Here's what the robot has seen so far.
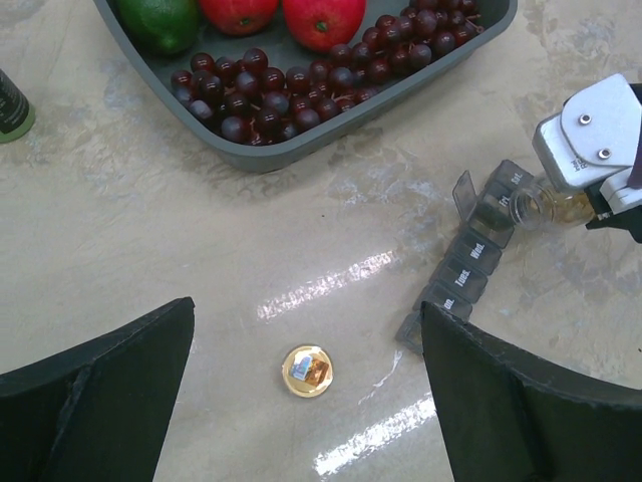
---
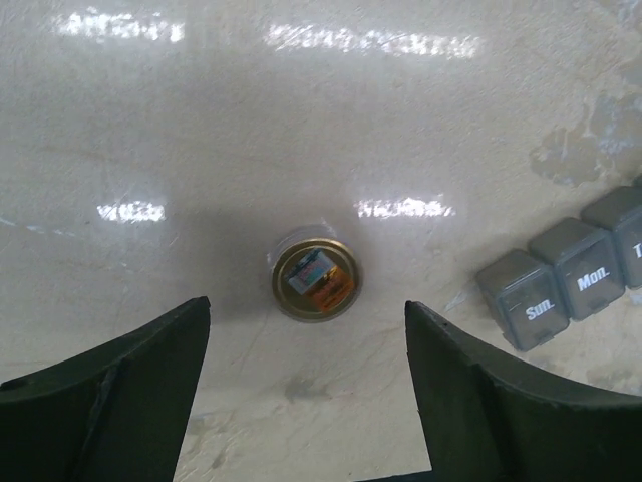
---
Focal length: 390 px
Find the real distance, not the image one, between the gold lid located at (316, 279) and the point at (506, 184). That's roughly 94 millimetres.
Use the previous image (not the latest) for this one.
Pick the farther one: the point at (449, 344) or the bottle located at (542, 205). That would be the bottle located at (542, 205).
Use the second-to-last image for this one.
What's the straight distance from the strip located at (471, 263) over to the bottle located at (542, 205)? Looks like 69 millimetres.
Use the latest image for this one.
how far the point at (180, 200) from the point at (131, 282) About 41 millimetres.
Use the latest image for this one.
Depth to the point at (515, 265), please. Its depth is about 173 millimetres.
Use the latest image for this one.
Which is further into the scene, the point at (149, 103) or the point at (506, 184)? Farther: the point at (506, 184)
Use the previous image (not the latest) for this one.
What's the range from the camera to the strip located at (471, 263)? Looks like 321 millimetres.
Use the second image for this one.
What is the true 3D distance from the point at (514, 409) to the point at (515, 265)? It comes to 121 millimetres.
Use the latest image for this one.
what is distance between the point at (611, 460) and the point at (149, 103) Looks like 153 millimetres.
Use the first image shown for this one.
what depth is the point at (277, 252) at Approximately 325 millimetres.
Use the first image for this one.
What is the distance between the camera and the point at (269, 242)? Estimated at 326 millimetres.
